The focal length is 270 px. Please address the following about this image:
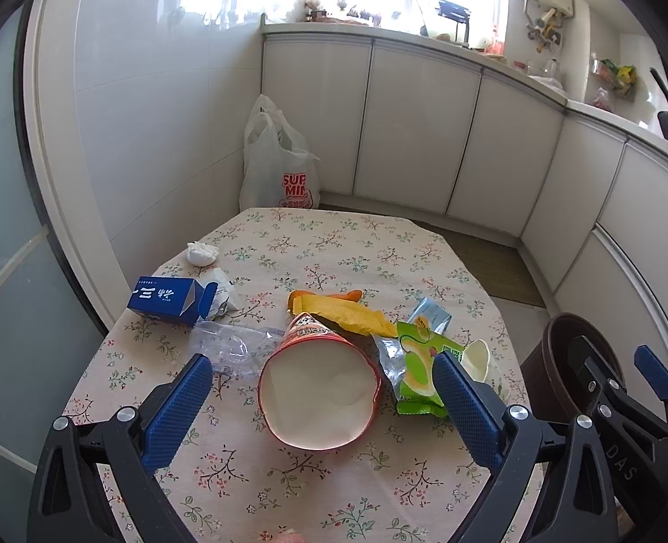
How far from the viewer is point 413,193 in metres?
1.065

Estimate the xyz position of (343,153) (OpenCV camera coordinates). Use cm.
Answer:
(3.9, -46.2, 100.3)

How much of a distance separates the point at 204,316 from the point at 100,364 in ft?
0.595

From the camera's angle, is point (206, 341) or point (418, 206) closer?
point (206, 341)

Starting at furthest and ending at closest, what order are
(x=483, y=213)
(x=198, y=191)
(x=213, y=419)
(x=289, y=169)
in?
(x=483, y=213), (x=289, y=169), (x=198, y=191), (x=213, y=419)

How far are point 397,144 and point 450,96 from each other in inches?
11.39

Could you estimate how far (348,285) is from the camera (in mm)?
439

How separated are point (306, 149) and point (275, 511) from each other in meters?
1.014

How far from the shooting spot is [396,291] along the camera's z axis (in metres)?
0.436

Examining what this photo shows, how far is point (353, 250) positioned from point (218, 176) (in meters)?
0.545

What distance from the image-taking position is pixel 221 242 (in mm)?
500

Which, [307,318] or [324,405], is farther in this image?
[307,318]

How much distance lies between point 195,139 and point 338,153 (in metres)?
0.566

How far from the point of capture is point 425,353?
0.953ft

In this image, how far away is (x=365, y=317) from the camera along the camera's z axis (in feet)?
1.085

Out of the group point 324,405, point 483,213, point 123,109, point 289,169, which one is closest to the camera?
point 324,405

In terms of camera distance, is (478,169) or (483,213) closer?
(478,169)

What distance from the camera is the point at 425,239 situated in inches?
22.74

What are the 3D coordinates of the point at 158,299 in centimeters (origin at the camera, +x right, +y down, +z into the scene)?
(-23.1, 3.6, 30.5)

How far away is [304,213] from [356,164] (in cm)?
54.3

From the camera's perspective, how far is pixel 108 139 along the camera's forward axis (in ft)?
1.080

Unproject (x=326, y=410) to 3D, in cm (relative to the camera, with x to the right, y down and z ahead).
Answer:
(-0.5, 10.8, 19.3)

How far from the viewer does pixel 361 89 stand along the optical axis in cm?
82.9
